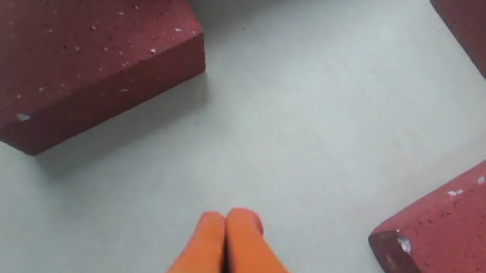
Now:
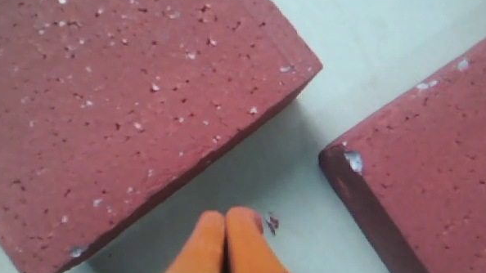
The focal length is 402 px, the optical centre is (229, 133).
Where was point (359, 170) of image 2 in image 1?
[408, 251]
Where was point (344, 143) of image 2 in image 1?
[398, 230]
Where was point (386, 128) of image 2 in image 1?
[427, 222]
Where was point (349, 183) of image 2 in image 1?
[398, 260]
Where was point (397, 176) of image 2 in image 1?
[435, 258]
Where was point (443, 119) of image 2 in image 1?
[467, 218]
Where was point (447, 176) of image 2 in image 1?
[472, 261]
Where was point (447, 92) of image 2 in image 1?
[470, 199]
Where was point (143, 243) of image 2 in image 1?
out of view
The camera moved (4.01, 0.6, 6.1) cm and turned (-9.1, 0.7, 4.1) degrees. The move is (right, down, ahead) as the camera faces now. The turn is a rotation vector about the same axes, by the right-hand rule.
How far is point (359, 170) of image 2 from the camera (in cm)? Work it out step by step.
In image 1: (408, 251)
Lens distortion: small
With the camera's turn undone = (408, 251) rotated by (9.1, -0.7, -4.1) degrees = (402, 172)
Disparity in x = 402 - 359 = 43 px
Pixels from centre = 402 - 229 = 173 px
Depth = (focal length × move right - pixels from centre × move ahead) / disparity = (402 × 4.01 - 173 × 6.1) / 43 = (1612.02 - 1055.3) / 43 = 556.72 / 43 = 12.9 cm
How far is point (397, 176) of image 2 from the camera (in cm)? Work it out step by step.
In image 1: (435, 258)
Lens distortion: small
With the camera's turn undone = (435, 258) rotated by (9.1, -0.7, -4.1) degrees = (428, 176)
Disparity in x = 428 - 397 = 31 px
Pixels from centre = 428 - 229 = 199 px
Depth = (focal length × move right - pixels from centre × move ahead) / disparity = (402 × 4.01 - 199 × 6.1) / 31 = (1612.02 - 1213.9) / 31 = 398.12 / 31 = 12.8 cm
